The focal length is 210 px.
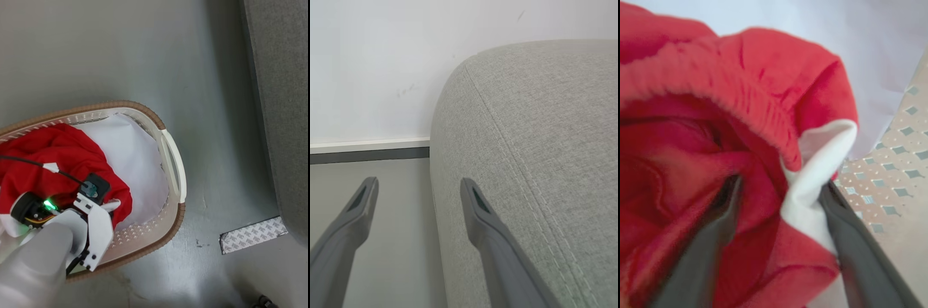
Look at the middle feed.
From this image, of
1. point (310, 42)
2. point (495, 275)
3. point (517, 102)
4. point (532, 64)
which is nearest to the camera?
point (495, 275)

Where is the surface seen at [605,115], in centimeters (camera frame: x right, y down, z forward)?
(9.9, -2.7, 16.8)

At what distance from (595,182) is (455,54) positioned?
1.267ft

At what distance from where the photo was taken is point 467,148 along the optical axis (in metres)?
0.201

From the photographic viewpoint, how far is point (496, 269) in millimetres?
64

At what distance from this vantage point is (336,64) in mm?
385

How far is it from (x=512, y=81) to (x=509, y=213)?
0.137m

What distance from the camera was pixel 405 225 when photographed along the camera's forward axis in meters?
0.437

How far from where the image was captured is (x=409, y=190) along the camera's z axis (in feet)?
1.674

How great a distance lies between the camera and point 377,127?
50.2cm

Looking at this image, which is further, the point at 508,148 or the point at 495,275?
the point at 508,148

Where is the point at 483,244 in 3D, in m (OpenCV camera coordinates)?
(0.007, 0.034, 0.078)

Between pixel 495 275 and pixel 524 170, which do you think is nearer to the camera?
pixel 495 275

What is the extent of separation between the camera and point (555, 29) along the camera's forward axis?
45.6 centimetres

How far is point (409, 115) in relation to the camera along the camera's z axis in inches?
19.70

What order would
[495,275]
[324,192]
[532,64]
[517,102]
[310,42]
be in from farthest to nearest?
[324,192], [310,42], [532,64], [517,102], [495,275]

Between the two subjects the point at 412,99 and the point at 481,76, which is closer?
the point at 481,76

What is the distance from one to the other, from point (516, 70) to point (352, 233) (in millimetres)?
221

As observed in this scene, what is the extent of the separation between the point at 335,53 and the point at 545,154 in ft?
1.378

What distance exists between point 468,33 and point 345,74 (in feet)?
0.847

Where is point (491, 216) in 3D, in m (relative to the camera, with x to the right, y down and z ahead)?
(0.010, 0.024, 0.083)

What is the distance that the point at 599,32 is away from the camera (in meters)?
0.482

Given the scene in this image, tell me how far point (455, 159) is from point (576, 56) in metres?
0.163
